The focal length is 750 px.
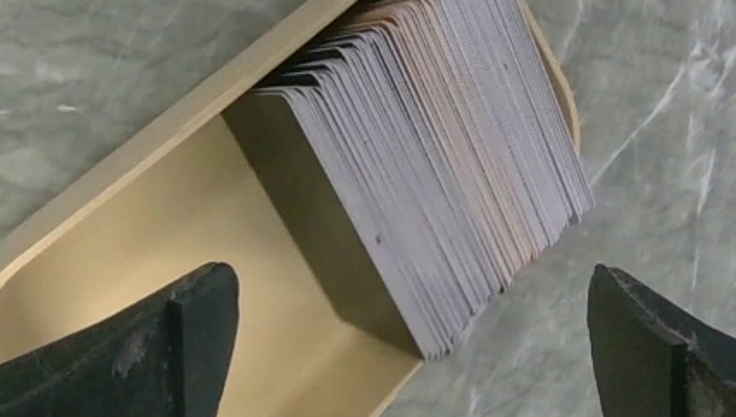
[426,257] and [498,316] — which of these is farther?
[498,316]

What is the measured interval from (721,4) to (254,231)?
0.796ft

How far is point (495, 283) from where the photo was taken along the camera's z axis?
0.710 feet

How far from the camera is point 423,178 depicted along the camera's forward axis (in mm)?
201

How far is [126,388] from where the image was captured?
10.1cm

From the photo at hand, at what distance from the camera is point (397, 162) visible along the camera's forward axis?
7.76 inches

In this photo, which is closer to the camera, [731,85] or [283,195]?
[283,195]

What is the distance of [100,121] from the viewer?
0.22 meters

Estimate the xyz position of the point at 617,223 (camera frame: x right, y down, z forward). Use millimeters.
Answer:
(110, 6, 321)

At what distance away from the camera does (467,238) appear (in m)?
0.21

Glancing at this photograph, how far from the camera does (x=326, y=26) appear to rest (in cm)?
20.6

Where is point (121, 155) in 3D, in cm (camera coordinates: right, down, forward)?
(-6.4, -1.4, 20.2)

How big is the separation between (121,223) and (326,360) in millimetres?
80

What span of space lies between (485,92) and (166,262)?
4.25 inches

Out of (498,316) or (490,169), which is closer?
(490,169)

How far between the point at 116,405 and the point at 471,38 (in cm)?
14.0

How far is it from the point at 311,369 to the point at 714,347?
0.18 meters

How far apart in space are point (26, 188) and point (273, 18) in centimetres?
8.6

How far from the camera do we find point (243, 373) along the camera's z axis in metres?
0.25

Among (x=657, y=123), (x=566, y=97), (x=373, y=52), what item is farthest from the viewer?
(x=657, y=123)

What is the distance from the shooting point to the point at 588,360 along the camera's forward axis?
324 mm

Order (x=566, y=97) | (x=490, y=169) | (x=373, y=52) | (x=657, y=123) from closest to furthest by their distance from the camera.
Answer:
(x=373, y=52) < (x=490, y=169) < (x=566, y=97) < (x=657, y=123)

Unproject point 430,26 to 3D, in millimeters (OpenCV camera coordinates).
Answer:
(17, -48, 196)
